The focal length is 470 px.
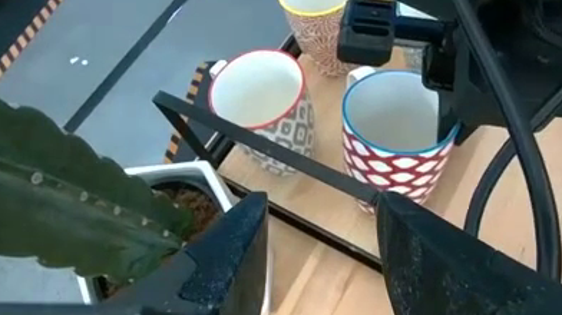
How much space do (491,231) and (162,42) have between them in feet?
6.251

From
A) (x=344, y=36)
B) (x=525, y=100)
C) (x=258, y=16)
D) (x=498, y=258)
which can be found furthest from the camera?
(x=258, y=16)

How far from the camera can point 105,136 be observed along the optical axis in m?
1.883

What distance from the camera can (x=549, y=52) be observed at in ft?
0.724

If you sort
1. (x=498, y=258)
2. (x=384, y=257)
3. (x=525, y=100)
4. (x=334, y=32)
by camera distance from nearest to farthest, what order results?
1. (x=498, y=258)
2. (x=384, y=257)
3. (x=525, y=100)
4. (x=334, y=32)

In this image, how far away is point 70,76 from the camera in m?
2.120

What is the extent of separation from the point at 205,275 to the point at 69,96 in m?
2.216

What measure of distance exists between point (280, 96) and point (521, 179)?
25.2 centimetres

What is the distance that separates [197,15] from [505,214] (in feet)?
6.329

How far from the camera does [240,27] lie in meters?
2.018

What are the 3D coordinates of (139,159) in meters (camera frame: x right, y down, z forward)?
(-0.542, 0.006, 1.782)

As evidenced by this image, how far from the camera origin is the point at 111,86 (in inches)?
79.79

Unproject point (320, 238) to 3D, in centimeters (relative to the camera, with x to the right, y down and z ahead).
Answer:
(4.0, 8.1, 47.8)

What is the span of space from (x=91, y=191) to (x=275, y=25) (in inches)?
71.49

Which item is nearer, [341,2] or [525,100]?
[525,100]

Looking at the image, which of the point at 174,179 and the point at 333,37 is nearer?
the point at 174,179

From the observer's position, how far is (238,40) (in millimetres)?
1978

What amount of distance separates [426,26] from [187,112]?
7.47 inches

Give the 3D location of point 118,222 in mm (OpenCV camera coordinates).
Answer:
(-97, 39, 279)

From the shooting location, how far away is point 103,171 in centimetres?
27.6

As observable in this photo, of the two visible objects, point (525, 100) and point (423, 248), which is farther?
point (525, 100)

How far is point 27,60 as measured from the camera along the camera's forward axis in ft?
7.429

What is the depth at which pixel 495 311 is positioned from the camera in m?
0.059
